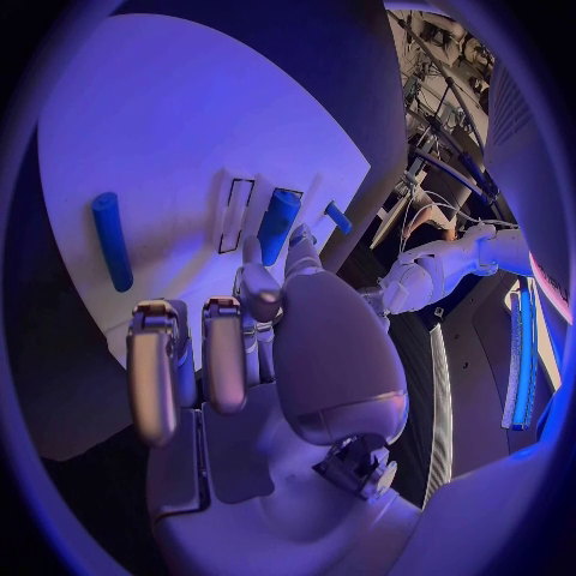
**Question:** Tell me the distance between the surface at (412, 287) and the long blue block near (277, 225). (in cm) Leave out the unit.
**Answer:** 32

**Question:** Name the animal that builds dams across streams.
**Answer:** The beaver

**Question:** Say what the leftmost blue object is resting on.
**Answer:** It is resting on a white tabletop.

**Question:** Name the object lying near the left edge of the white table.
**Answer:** It is a blue cylinder.

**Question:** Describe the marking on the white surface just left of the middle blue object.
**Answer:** It is a dark, narrow rectangular outline.

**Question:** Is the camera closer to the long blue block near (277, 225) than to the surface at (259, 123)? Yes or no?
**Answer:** no

